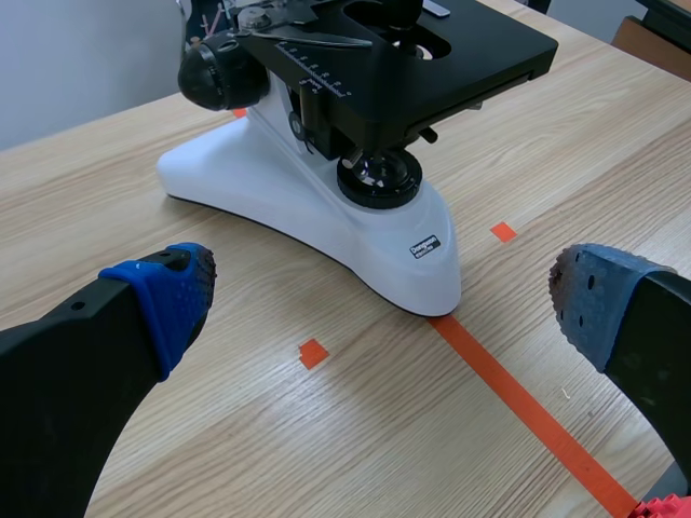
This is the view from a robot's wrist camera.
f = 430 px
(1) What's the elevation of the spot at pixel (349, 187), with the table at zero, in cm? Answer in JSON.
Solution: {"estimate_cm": 8.6}
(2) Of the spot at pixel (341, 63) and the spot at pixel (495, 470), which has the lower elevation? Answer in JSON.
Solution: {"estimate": "spot at pixel (495, 470)"}
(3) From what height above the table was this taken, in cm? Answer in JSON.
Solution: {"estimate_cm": 29.9}
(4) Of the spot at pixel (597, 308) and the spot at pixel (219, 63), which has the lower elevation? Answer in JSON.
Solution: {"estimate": "spot at pixel (219, 63)"}
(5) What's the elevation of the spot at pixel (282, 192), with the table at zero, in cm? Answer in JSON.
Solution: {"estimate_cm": 5.5}
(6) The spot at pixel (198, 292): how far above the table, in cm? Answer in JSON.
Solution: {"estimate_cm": 20.9}
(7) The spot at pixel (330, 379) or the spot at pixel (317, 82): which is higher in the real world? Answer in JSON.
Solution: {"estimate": "spot at pixel (317, 82)"}
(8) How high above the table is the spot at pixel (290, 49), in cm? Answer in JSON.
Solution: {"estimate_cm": 18.5}
